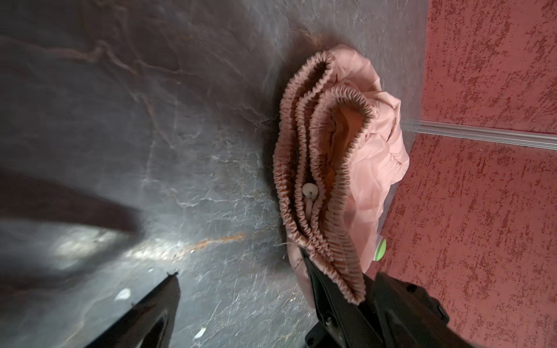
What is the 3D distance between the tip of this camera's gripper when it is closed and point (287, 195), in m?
0.068

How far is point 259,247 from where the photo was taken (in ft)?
0.607

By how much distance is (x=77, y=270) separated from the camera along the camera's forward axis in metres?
0.087

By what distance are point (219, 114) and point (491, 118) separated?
0.914 meters

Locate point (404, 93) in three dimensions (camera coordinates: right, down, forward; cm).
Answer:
(30.0, -17.4, 45.7)

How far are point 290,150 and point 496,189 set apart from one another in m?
0.872

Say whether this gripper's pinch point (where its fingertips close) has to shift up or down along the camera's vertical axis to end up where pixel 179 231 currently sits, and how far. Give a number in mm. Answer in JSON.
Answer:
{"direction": "up", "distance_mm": 18}

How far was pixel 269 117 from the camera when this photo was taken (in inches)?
5.96

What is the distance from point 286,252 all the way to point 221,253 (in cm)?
9.9

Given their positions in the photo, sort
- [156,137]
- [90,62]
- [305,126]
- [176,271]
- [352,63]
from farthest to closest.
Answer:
[352,63], [305,126], [176,271], [156,137], [90,62]

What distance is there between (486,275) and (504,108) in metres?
0.476

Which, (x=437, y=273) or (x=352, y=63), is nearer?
(x=352, y=63)

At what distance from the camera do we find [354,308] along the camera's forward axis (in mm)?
135

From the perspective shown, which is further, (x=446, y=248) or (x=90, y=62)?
(x=446, y=248)

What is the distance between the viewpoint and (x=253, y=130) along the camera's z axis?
14.3 cm

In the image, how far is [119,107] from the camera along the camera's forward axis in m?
0.084

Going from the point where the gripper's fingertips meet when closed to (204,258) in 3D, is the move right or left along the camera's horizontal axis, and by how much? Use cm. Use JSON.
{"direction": "left", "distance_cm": 5.0}

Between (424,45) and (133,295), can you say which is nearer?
(133,295)

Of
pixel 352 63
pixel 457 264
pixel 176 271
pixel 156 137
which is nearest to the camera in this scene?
pixel 156 137

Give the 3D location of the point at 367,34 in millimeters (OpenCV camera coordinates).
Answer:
(112, -159, 240)

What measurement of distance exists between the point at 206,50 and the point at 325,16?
12.3cm

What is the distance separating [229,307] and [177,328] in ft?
0.160

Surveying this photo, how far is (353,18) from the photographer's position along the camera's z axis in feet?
0.676

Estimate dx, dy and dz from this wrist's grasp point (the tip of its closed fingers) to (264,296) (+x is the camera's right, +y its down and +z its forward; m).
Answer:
(-0.012, 0.077, 0.122)

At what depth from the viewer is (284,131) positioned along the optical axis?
15.0 centimetres

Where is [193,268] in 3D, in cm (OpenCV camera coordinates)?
(-5.6, 6.1, 13.4)

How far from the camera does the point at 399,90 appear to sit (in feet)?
1.375
